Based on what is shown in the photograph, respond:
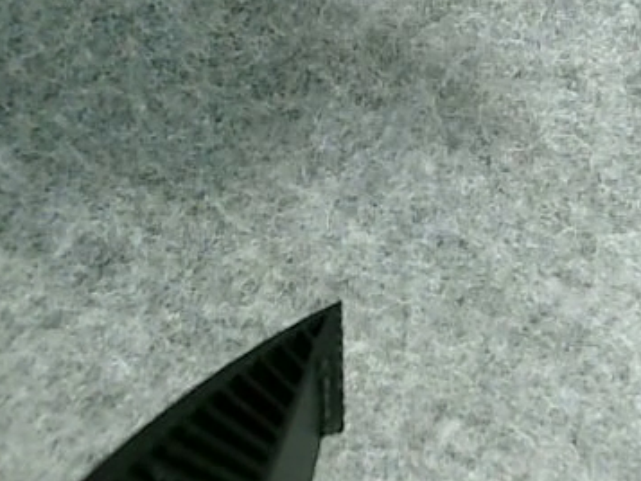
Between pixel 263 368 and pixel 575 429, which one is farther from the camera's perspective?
pixel 575 429

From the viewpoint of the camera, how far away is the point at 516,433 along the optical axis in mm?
154

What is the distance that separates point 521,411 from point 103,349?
0.077m

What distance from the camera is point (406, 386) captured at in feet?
0.499

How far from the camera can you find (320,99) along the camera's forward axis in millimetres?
152

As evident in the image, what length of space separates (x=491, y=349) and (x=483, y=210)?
2.7 cm

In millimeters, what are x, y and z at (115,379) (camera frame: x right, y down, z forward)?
(-35, 24, 146)

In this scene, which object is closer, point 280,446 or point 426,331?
point 280,446

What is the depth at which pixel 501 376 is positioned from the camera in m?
0.155

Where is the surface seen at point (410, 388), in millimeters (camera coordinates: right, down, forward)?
(17, 27, 152)

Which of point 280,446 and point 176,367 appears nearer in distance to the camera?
point 280,446

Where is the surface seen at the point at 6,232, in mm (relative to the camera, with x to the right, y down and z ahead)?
(-54, -2, 144)

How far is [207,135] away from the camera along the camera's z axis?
0.488ft

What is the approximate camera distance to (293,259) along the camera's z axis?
0.151m

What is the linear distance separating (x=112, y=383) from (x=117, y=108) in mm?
48

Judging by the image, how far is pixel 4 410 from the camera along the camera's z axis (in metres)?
0.144

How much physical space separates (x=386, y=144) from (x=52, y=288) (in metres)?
0.065

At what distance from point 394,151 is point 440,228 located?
1.7 centimetres

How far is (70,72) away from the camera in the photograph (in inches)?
5.66

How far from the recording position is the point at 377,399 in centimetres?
15.1
